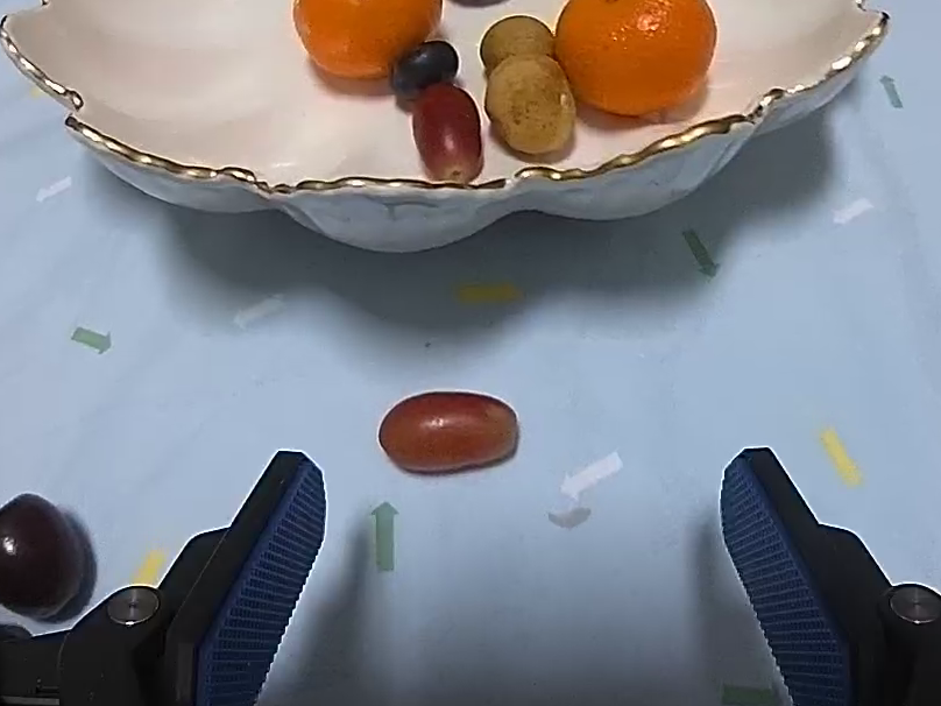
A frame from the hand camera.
(1) Would it be wrong to deny that the red oblong fruit at column 430, row 433 is to the left of the dark cherry at column 29, row 555, from the camera's perspective?
Solution: no
(2) If you cropped rows off the bottom of the photo one at a time, which of the red oblong fruit at column 430, row 433 or the small mandarin at column 366, row 2 would disappear first?
Solution: the red oblong fruit
(3) If someone said the small mandarin at column 366, row 2 is nearer the camera than the dark cherry at column 29, row 555, would they be right or wrong?
Solution: wrong
(4) Suppose the dark cherry at column 29, row 555 is centered in the frame; which way should the camera turn to center the red oblong fruit at column 430, row 433 instead, left or right?
Solution: right
(5) Suppose a haze effect is added that grows stronger toward the bottom of the picture; which of the small mandarin at column 366, row 2 or the red oblong fruit at column 430, row 433 looks hazier?
Solution: the red oblong fruit
